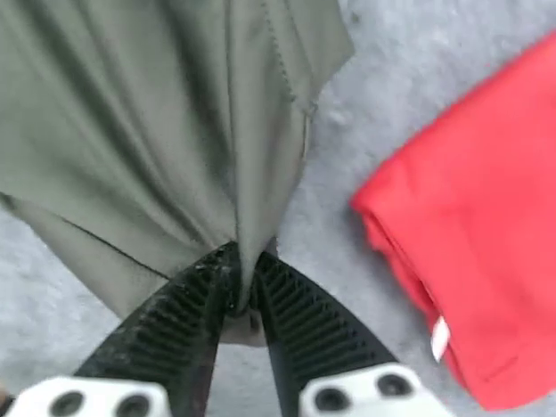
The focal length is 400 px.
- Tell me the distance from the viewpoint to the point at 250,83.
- Approximately 14.6cm.
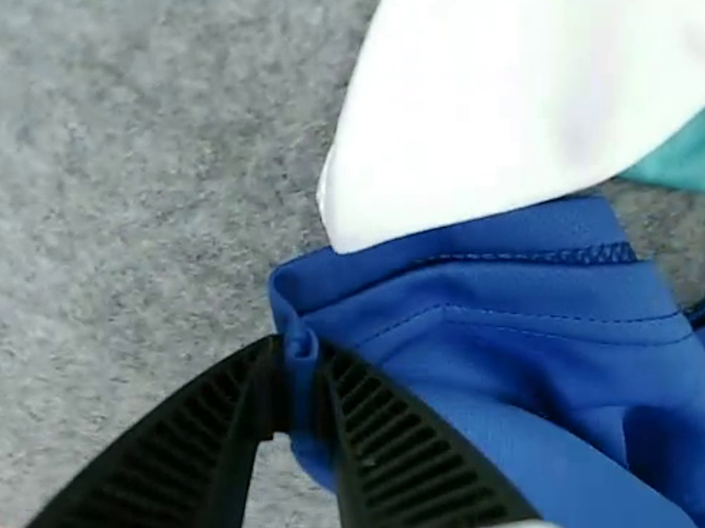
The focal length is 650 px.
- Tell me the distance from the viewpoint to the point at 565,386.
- Approximately 14.8cm.
